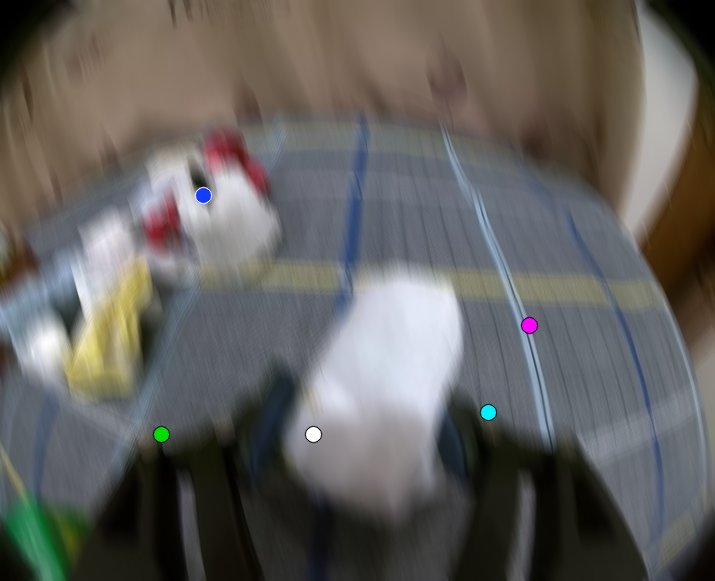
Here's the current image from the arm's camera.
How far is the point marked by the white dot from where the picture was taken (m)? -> 0.082 m
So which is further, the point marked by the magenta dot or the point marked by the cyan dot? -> the point marked by the magenta dot
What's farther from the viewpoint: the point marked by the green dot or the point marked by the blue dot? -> the point marked by the blue dot
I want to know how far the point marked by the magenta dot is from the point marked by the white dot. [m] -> 0.133 m
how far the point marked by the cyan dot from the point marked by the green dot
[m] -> 0.160 m
